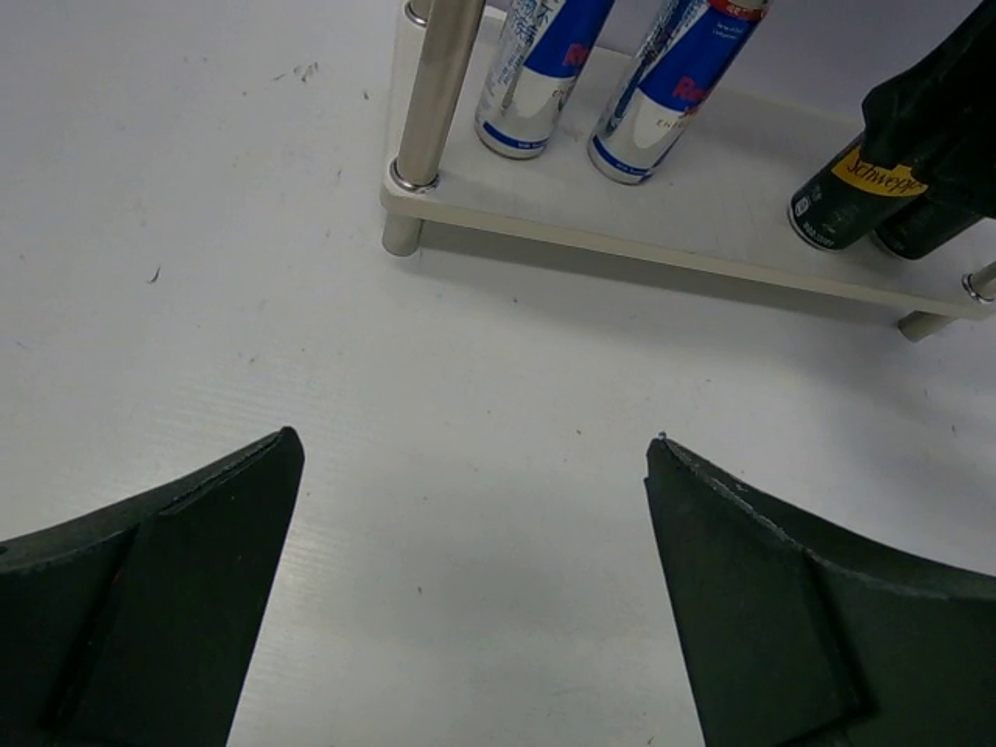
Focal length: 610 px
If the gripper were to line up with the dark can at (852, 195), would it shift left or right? right
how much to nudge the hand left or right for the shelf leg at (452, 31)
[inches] left: 0.7 inches
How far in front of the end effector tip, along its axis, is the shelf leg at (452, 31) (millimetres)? 223 millimetres
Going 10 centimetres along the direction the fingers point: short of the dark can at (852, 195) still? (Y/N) Y
